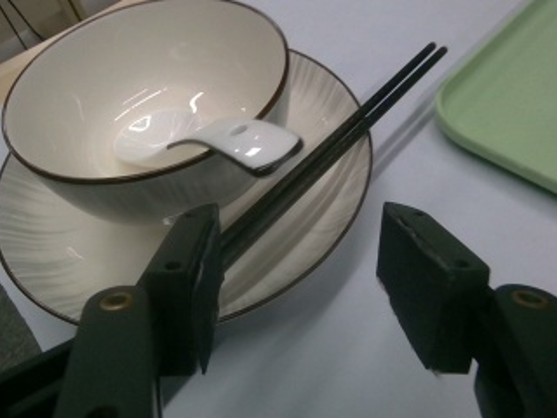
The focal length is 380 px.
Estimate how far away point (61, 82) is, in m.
0.171
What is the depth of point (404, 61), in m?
0.251
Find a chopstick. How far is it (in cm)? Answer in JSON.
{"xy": [255, 222], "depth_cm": 15.0}
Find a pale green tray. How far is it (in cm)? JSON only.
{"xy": [535, 103], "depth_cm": 21.5}
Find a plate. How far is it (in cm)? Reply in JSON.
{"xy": [70, 255], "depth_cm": 17.9}
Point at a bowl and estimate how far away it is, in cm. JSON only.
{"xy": [167, 65], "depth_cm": 19.2}
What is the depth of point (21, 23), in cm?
115.5
